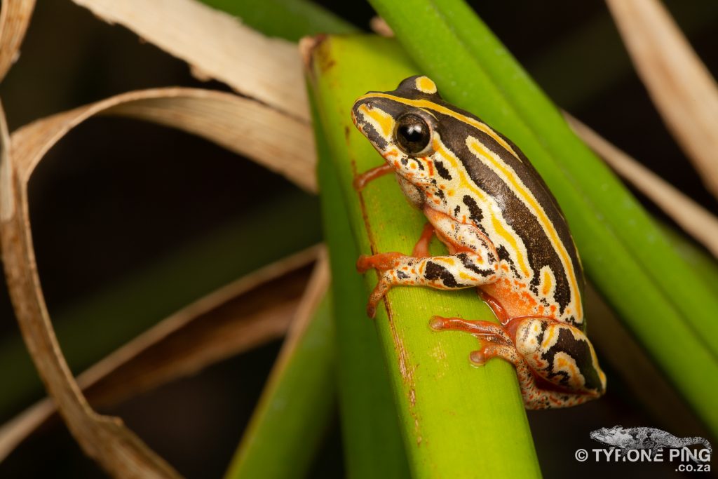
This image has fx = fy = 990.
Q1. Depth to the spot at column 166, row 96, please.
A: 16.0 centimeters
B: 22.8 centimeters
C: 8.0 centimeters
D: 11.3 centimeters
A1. C: 8.0 centimeters

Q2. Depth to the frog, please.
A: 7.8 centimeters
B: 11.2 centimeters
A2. A: 7.8 centimeters

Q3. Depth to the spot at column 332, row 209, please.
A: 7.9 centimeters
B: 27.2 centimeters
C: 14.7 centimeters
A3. A: 7.9 centimeters

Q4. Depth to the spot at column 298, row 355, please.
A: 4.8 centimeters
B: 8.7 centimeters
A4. B: 8.7 centimeters

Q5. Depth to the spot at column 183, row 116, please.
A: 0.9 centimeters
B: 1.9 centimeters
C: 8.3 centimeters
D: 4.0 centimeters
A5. C: 8.3 centimeters

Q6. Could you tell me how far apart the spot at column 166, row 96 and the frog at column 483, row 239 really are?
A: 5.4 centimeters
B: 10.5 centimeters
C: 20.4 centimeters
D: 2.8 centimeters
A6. D: 2.8 centimeters

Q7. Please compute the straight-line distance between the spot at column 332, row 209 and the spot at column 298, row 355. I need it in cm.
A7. 1.5 centimeters

